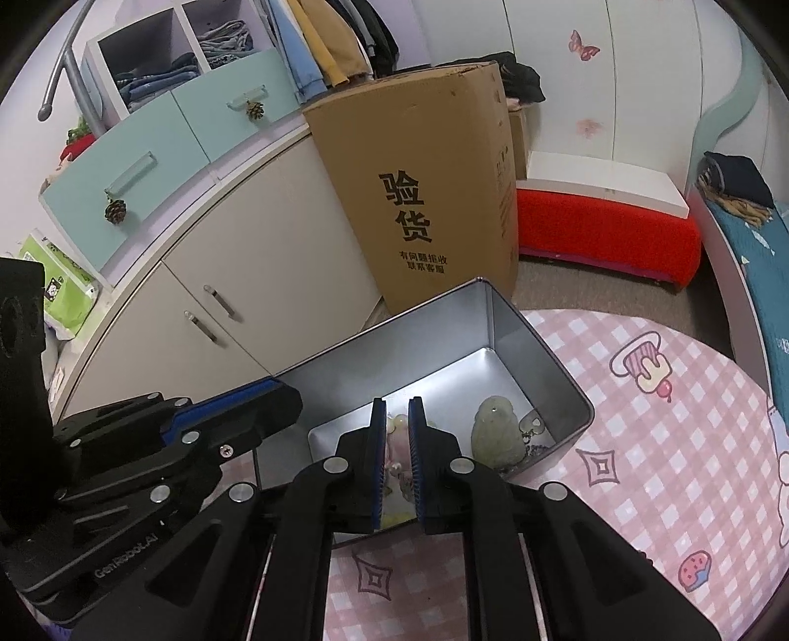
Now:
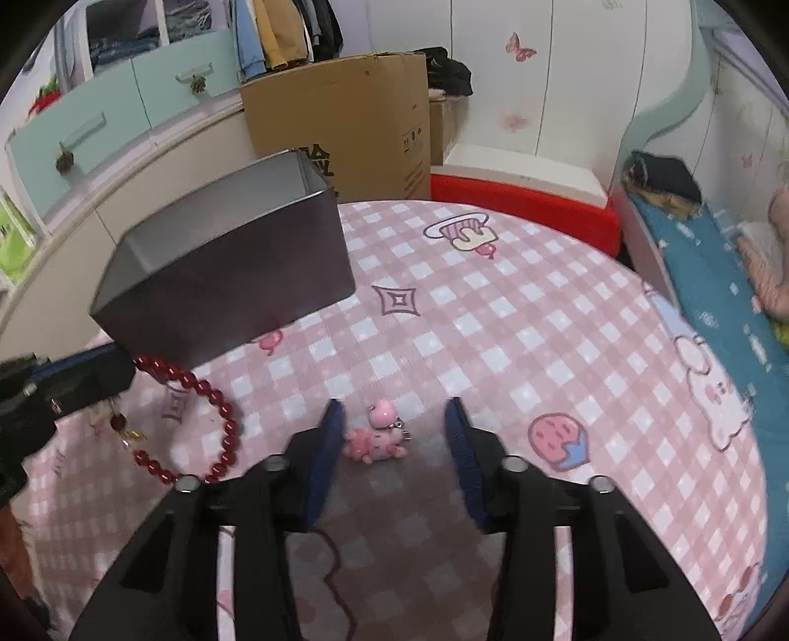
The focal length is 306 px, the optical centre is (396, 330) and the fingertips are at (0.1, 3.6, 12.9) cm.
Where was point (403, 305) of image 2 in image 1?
[606, 473]
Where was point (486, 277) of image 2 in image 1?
[667, 428]
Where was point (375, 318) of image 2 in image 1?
[583, 489]
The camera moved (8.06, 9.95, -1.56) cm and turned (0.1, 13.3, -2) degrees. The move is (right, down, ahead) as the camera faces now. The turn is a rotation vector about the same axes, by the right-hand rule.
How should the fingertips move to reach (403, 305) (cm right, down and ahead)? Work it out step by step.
In image 1: (606, 473)
Lens distortion: too large to triangulate
Depth by eye: about 17.0 cm
Right of the camera = (x - centre x) * depth / focal length = (403 - 396) * 17.0 / 306 = 0.4 cm
Down from the camera = (y - centre y) * depth / focal length = (305 - 330) * 17.0 / 306 = -1.4 cm
Offset = (right, down, depth) - fingertips = (0.4, -1.4, 17.0) - (0.1, 3.6, 12.9) = (0.3, -5.0, 4.1) cm
If I closed now, would that point be between the fingertips? no
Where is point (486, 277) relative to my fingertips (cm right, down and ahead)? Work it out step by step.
In image 1: (667, 428)
Lens distortion: too large to triangulate
Depth by eye: about 17.8 cm
Right of the camera: about 5.5 cm
Down from the camera: about -3.2 cm
Offset = (right, down, depth) - fingertips = (5.5, -3.2, 17.8) - (0.1, 3.6, 12.9) = (5.4, -6.8, 4.9) cm
If I closed now, would that point be between the fingertips? no
